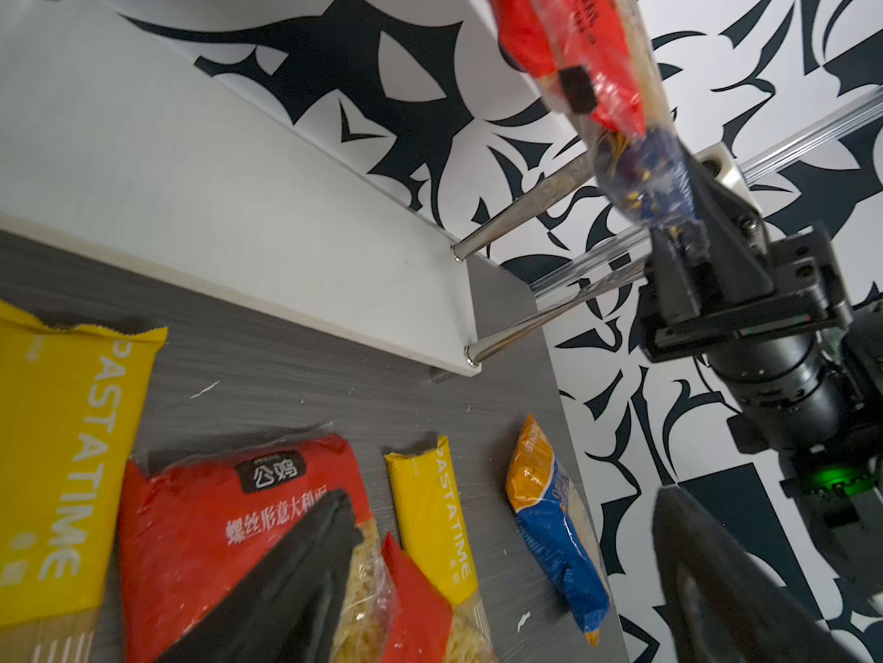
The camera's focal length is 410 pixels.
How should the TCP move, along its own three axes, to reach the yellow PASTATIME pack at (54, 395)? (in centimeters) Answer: The fingertips will meet the yellow PASTATIME pack at (54, 395) after a gripper-frame move of 25.5 cm left, 7.4 cm down and 12.1 cm forward.
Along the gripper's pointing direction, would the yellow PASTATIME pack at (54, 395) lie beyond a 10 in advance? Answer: no
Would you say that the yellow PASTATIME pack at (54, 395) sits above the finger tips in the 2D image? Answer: Yes.
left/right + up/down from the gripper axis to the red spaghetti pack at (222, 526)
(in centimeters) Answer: The in-plane displacement from the gripper axis to the red spaghetti pack at (222, 526) amounts to 17.4 cm left and 16.0 cm down.
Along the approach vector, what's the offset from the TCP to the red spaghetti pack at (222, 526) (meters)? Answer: The red spaghetti pack at (222, 526): 0.105 m.
